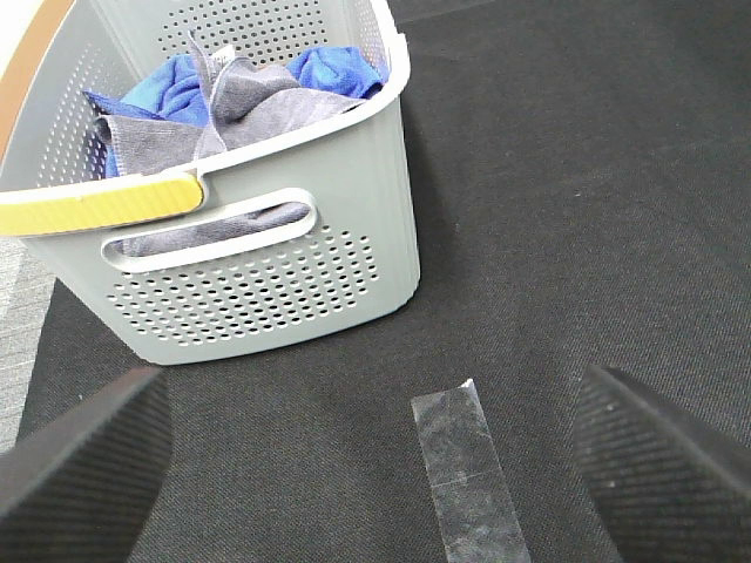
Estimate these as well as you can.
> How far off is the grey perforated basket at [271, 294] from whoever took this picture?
379 millimetres
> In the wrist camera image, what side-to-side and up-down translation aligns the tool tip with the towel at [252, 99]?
left: 90 millimetres, up: 26 millimetres
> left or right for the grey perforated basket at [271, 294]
left
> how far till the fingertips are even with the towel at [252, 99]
371 millimetres
